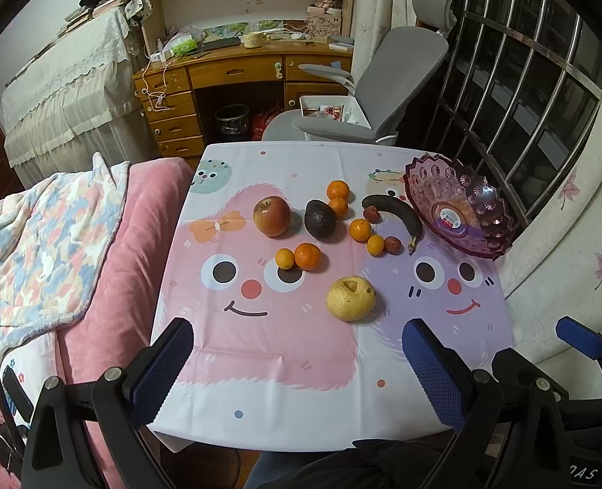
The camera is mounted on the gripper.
nearest pick (the point at <341, 161>, the pink-and-purple cartoon tablecloth @ <255, 350>)	the pink-and-purple cartoon tablecloth @ <255, 350>
depth of the yellow round pear @ <351, 299>	335 mm
sensor-to-point at <176, 89> distance	1051 mm
depth of the dark avocado @ <319, 218>	419 mm
the red apple @ <272, 215> to the blackened banana @ <404, 213> straight line	255 mm
depth to the red apple @ <272, 215>	421 mm
nearer item, the point at <413, 165> vs the point at <148, 111>	the point at <413, 165>
